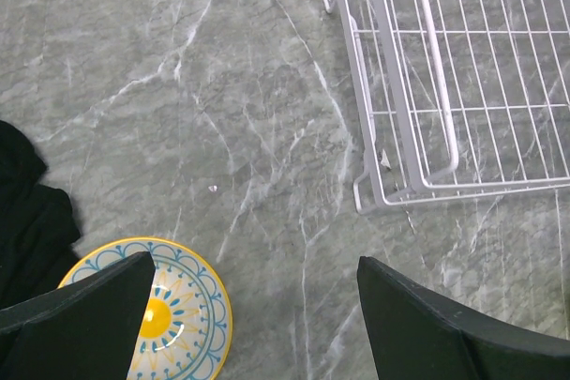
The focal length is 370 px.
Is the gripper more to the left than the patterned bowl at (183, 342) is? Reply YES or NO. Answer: NO
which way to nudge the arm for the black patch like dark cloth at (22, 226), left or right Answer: Left
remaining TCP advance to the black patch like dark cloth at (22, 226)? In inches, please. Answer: ~3.3 inches
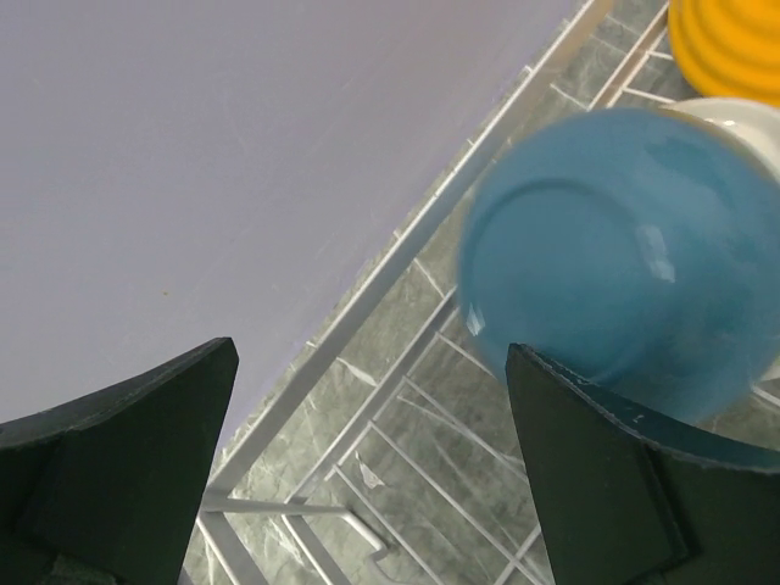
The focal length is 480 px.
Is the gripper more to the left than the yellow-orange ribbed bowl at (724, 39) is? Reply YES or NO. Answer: YES
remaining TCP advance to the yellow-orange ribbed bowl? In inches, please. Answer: ~5.3 inches
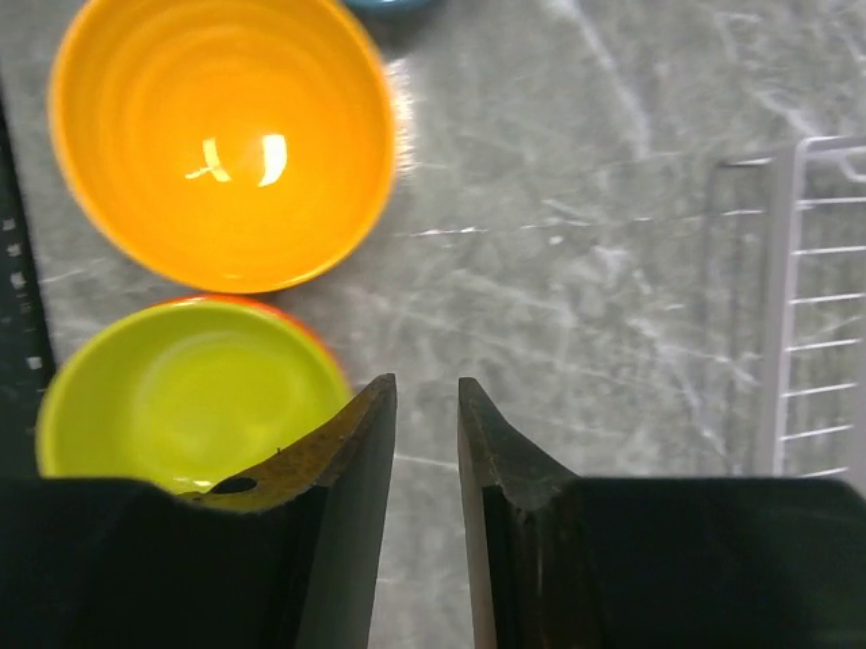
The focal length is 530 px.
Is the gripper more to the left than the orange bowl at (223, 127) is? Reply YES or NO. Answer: NO
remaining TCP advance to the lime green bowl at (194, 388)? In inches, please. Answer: ~2.0 inches
